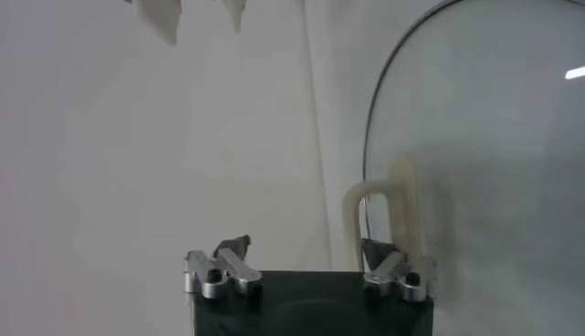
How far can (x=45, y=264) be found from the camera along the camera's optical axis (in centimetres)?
57.1

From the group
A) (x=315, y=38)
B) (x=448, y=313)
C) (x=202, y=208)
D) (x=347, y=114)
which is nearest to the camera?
(x=448, y=313)

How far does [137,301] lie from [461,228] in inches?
23.85

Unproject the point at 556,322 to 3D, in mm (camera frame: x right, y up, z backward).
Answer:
(131, -77, -149)

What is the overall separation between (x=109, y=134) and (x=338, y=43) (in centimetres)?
45.4

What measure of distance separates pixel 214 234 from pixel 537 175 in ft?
1.74

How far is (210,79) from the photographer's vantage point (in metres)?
0.57

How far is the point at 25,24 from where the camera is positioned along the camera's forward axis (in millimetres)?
544

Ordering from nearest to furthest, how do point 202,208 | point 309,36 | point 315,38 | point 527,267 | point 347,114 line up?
point 527,267 < point 347,114 < point 315,38 < point 309,36 < point 202,208

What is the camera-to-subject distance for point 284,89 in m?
0.57

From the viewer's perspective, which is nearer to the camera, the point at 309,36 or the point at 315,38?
the point at 315,38

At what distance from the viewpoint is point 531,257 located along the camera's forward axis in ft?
0.51

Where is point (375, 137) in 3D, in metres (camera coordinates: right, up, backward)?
(0.088, 0.035, -0.325)

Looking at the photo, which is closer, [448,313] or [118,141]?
[448,313]

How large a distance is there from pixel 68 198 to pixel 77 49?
0.28m

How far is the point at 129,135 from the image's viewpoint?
1.857 ft

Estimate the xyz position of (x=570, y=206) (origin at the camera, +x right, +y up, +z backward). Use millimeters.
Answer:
(124, -17, -134)

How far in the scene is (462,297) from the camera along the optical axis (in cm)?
21.6

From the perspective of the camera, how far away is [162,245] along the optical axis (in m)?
0.58

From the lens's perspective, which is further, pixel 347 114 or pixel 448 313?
pixel 347 114

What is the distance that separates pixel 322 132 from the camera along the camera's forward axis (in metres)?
0.55

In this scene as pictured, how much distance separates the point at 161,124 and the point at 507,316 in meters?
0.57

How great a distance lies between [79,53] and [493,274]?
0.70m
